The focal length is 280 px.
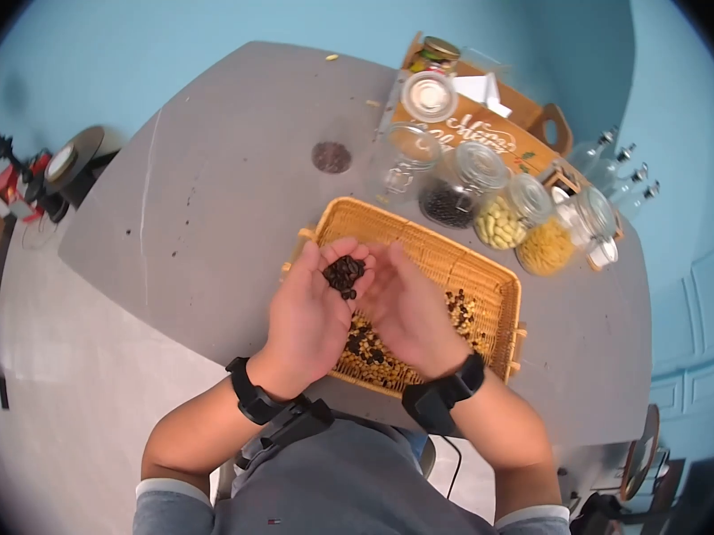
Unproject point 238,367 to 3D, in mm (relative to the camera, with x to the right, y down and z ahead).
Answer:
(-107, 90, 219)

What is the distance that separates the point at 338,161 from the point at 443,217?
0.701 ft

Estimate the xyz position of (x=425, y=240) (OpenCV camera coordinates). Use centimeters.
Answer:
(11.1, -4.4, 43.2)

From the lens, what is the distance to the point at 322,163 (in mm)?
467

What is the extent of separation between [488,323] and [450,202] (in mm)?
221

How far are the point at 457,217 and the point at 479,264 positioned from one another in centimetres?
9.3

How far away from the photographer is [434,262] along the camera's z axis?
443 mm

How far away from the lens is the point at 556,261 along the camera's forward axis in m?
0.411

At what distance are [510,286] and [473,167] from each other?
8.72 inches

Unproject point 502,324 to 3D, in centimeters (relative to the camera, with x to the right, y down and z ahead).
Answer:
(25.4, 9.7, 42.3)

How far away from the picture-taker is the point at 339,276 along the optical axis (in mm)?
271

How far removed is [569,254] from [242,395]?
0.595m

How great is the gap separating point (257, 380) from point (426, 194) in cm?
39.9

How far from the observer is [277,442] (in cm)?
24.3

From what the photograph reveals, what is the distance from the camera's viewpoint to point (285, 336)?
213 mm

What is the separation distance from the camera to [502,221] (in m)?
0.442

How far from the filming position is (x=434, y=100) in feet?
1.270

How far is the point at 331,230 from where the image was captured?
43.0cm
